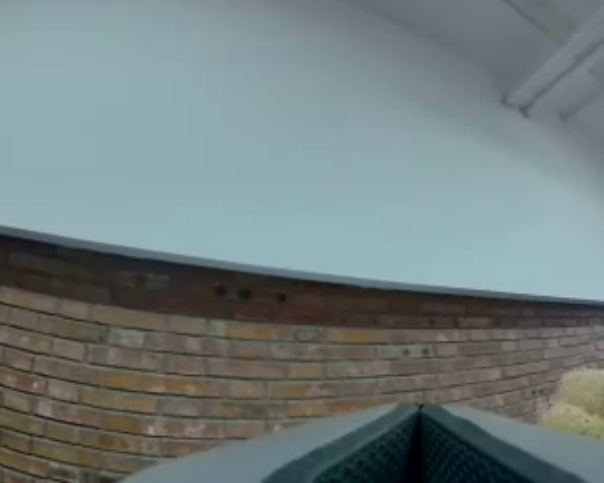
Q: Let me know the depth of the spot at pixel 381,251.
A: 0.97 m
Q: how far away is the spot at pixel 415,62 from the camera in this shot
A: 1.45 m
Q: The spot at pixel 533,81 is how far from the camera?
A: 1.42 m
